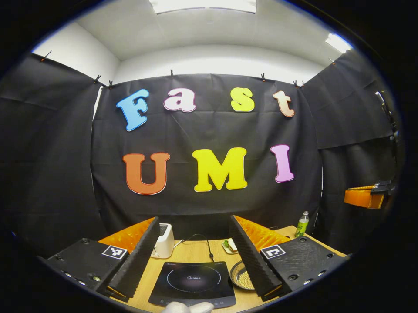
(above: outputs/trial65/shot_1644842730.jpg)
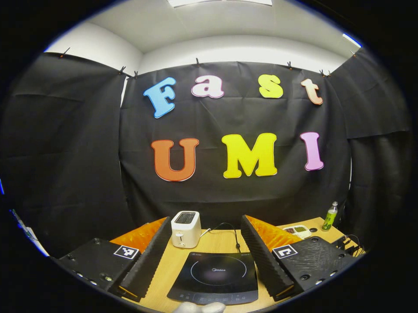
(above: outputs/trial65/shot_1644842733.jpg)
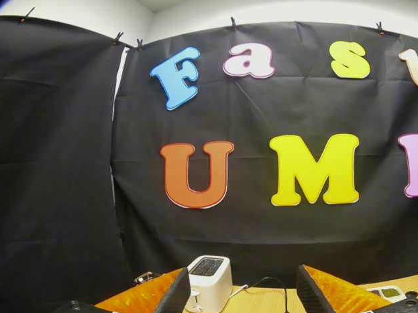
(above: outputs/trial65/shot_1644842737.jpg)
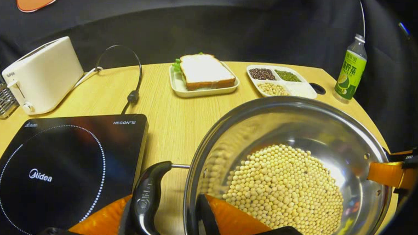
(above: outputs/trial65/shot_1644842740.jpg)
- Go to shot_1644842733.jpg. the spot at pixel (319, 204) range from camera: 666 mm
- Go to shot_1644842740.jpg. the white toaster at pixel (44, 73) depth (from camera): 246 mm
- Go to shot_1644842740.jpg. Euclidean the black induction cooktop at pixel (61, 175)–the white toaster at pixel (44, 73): 295 mm
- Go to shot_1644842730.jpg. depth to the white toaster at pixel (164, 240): 475 mm
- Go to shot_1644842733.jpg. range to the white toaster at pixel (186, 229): 501 mm
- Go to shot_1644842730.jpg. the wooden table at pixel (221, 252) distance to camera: 551 mm
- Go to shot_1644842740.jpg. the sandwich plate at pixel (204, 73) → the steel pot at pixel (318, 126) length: 243 mm
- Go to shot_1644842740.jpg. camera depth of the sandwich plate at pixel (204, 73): 349 mm
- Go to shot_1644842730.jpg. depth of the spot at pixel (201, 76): 902 mm
